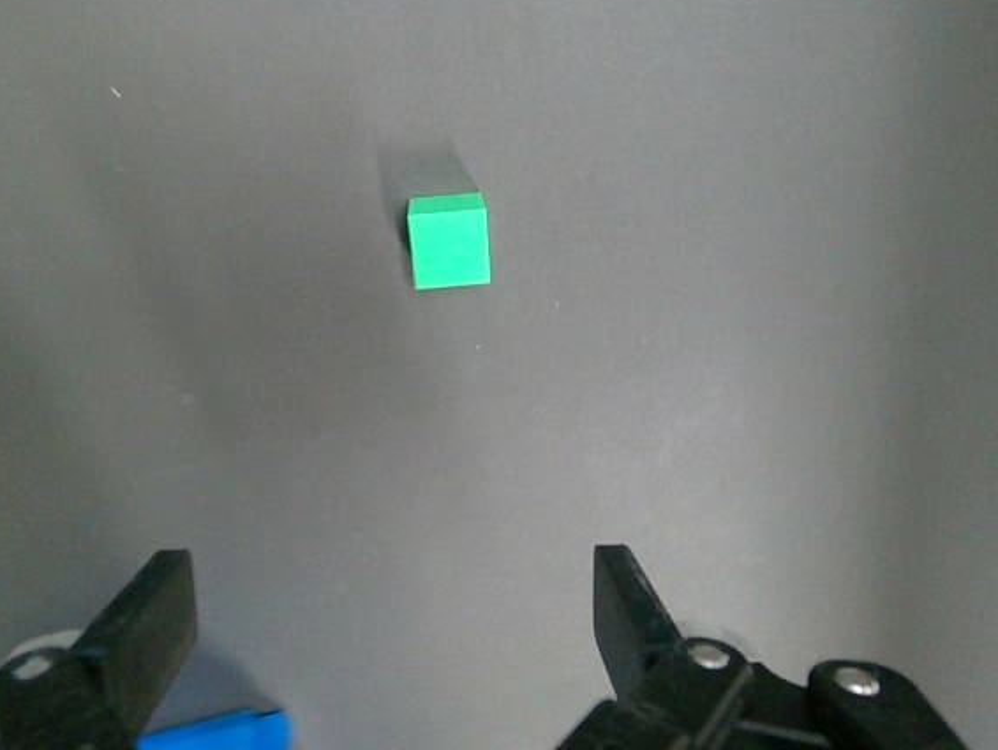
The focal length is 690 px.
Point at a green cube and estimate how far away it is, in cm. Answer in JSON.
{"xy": [446, 225], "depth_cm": 30.3}
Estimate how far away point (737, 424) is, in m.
0.39
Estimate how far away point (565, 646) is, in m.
0.45
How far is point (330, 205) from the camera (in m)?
0.33
